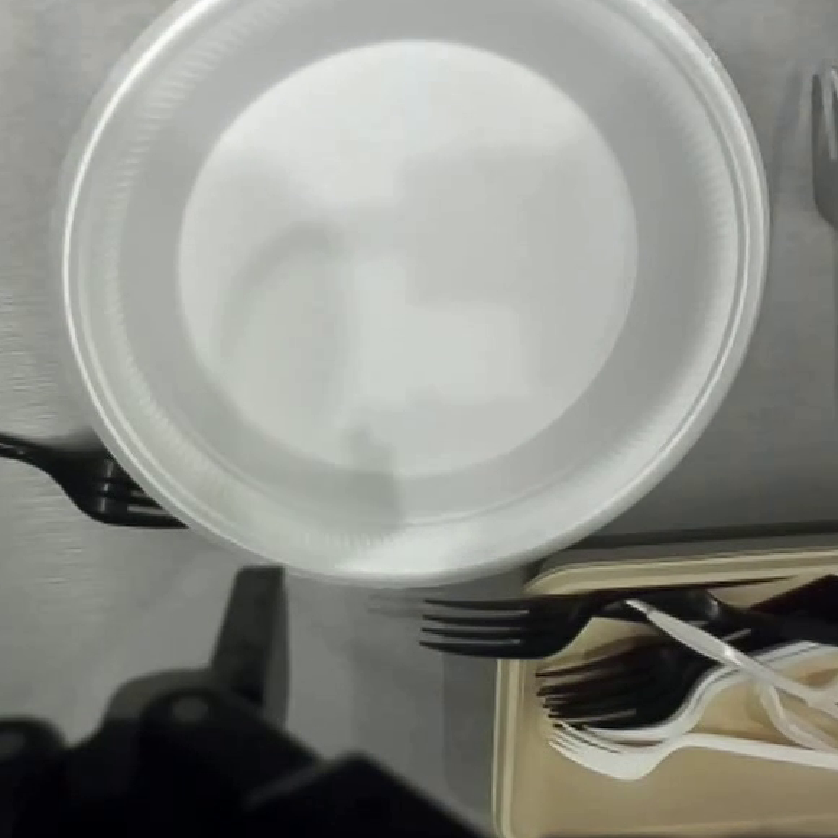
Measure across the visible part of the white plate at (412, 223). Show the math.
Real span ~ 22.4 cm
Opposite edges: (61, 264), (763, 264)
Span in pixels = 763 - 61 = 702 px
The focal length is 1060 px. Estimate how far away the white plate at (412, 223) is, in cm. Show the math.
Depth = focal length * real span / span in pixels = 1060 * 22.4 / 702 = 33.8 cm
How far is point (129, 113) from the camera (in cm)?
32.4
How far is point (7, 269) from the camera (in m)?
0.35
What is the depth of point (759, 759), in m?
0.47
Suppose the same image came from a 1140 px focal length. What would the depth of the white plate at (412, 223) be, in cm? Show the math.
Depth = focal length * real span / span in pixels = 1140 * 22.4 / 702 = 36.4 cm
